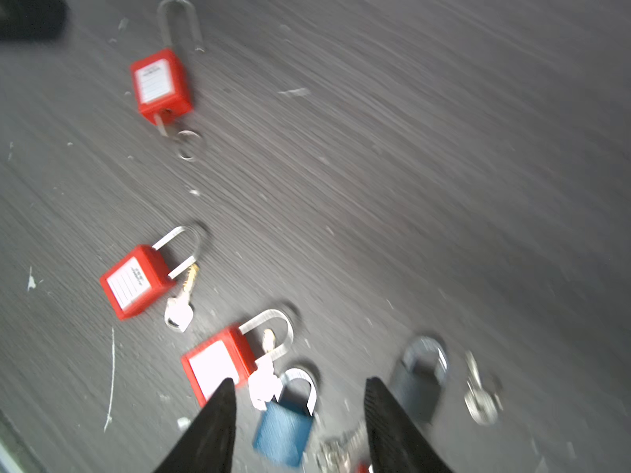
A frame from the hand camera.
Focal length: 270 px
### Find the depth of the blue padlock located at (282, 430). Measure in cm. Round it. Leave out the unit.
19

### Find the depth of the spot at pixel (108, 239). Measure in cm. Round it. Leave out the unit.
23

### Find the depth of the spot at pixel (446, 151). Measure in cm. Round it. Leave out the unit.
21

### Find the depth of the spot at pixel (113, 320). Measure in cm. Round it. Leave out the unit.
22

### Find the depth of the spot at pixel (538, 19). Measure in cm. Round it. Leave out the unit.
21

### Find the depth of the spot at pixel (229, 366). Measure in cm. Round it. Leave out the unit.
19

